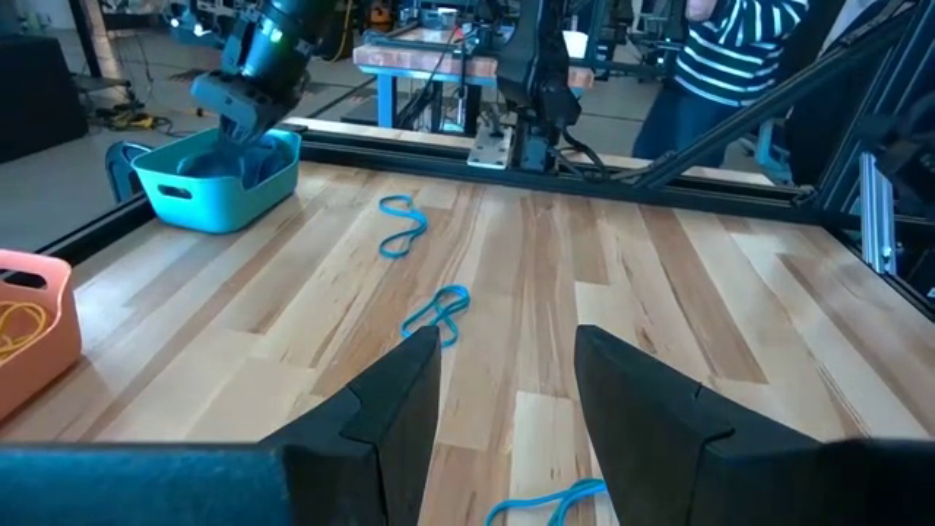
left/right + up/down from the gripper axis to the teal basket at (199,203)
25.1 cm left, then 3.4 cm down.
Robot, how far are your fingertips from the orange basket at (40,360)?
About 29.3 cm.
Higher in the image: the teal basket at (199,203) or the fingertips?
The teal basket at (199,203).
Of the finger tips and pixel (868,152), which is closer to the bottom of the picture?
The finger tips.
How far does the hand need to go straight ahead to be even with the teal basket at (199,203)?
About 31.2 cm.
